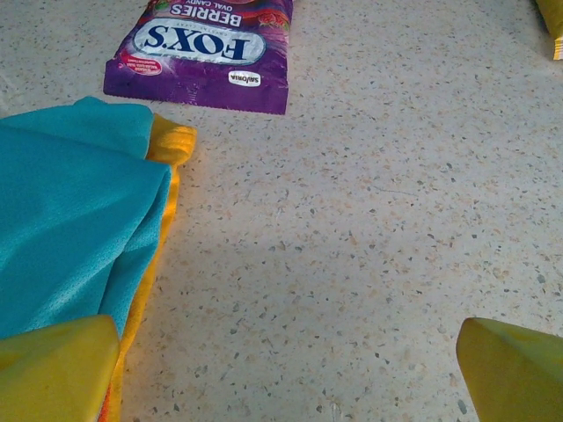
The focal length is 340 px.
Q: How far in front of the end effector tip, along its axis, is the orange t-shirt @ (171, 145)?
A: approximately 12.6 cm
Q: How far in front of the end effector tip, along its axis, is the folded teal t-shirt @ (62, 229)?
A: approximately 4.1 cm
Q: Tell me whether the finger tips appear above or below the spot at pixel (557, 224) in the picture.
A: below
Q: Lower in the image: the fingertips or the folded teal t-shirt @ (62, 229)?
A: the fingertips
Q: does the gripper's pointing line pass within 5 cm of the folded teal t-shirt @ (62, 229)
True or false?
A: false
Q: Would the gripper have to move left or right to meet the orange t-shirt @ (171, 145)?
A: left
